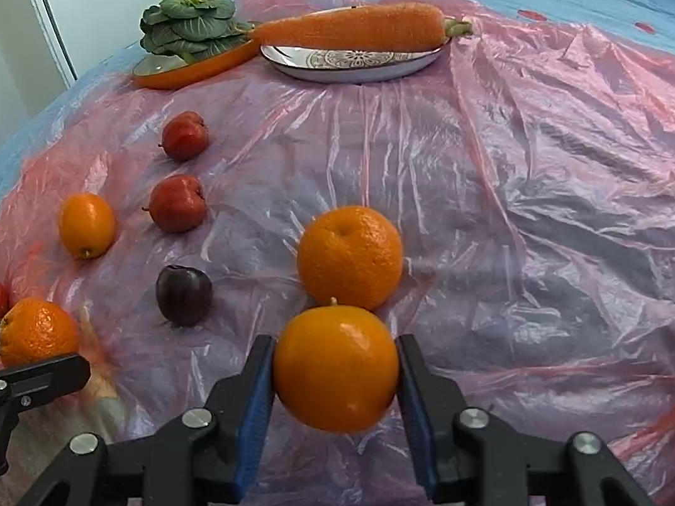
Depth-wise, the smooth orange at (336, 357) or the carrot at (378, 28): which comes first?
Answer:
It's the smooth orange.
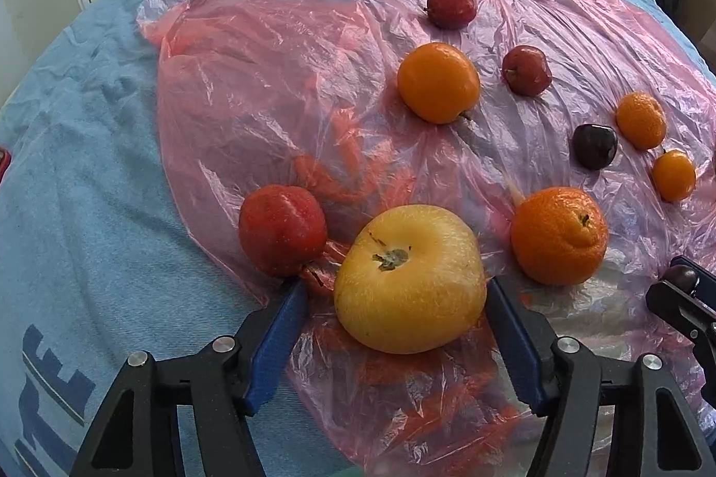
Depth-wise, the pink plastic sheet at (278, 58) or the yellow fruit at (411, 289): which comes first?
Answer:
It's the yellow fruit.
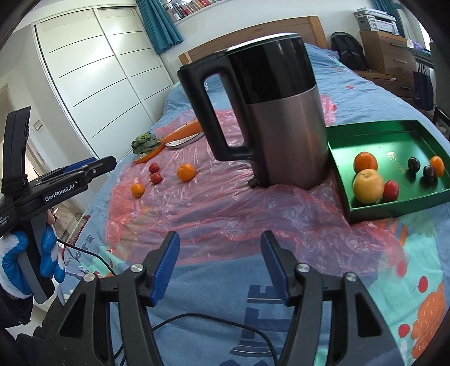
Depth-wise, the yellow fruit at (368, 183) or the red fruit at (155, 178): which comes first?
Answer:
It's the yellow fruit.
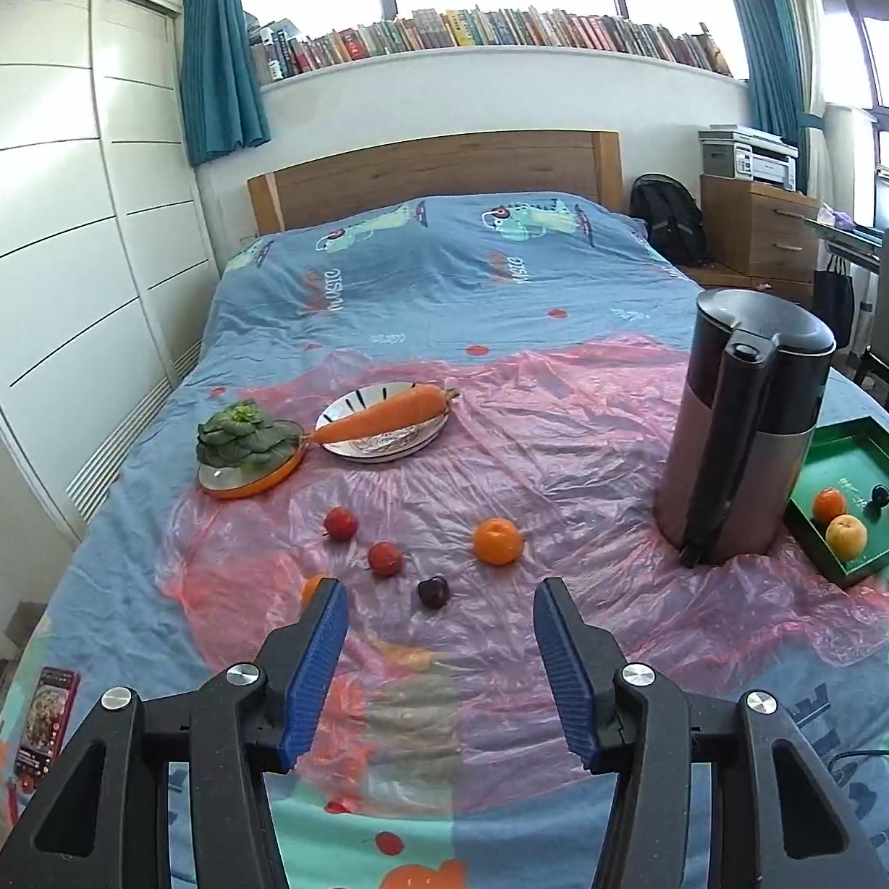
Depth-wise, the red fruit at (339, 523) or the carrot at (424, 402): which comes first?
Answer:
It's the red fruit.
